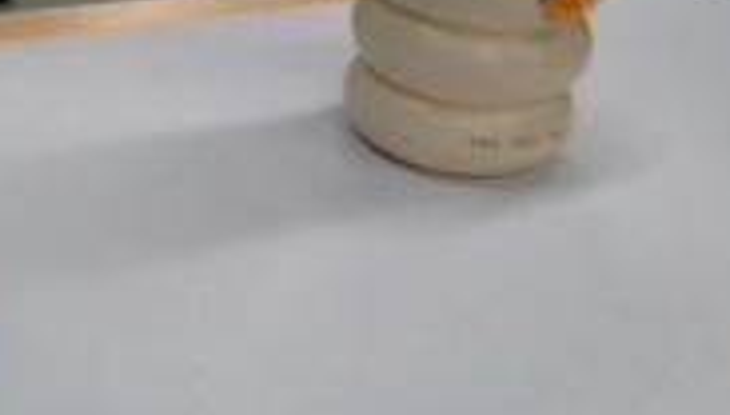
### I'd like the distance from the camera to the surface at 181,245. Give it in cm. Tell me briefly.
The estimated depth of the surface at 181,245 from the camera is 30.5 cm.

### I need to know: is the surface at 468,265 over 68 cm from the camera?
No.

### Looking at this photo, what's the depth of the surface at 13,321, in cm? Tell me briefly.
From the viewpoint of this photo, the surface at 13,321 is 25.8 cm away.

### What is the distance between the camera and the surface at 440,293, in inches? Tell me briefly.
The surface at 440,293 sits 11.9 in from the camera.

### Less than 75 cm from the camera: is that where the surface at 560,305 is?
Yes.

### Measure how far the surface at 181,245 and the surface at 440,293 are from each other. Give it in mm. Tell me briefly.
Straight-line distance, the surface at 181,245 to the surface at 440,293: 92 mm.

